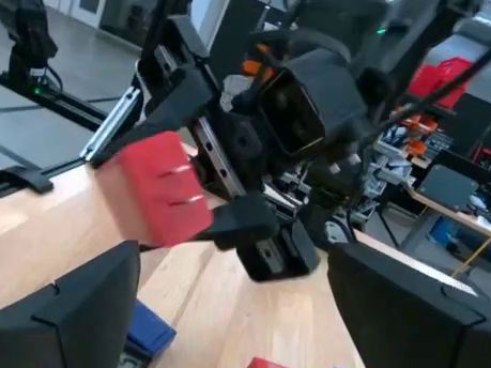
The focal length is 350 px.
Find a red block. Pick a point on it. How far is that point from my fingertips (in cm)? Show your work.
Where the fingertips would meet: pixel (233, 254), depth ≈ 10.9 cm
Red block: pixel (148, 181), depth ≈ 14.6 cm
Ahead = object depth - fingertip depth = 14.6 - 10.9 = 3.7 cm
Right of the fingertips ≈ -3.2 cm
Down from the fingertips ≈ -2.4 cm
Straight-line distance = √(ahead² + right² + down²) = √(3.7² + (-3.2)² + (-2.4)²) = 5.4 cm
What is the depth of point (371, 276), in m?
0.082
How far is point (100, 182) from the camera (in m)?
0.179
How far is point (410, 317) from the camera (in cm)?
6.9
